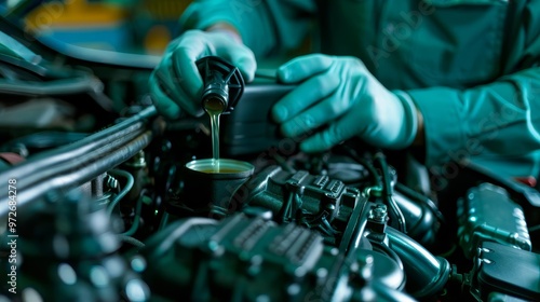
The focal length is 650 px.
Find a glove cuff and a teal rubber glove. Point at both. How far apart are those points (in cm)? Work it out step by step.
Glove cuff: at (406, 121), depth ≈ 88.0 cm
Teal rubber glove: at (341, 105), depth ≈ 81.3 cm
Offset across the image ≈ 9.7 cm
Depth offset = 88.0 - 81.3 = 6.7 cm
Distance = sqrt(offset across the image^2 + depth offset^2) = sqrt(9.7^2 + 6.7^2) = 11.8 cm
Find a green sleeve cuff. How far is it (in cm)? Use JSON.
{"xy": [441, 124], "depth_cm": 89.0}
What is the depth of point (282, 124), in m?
0.776
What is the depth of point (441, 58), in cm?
102.6
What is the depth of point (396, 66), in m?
1.070
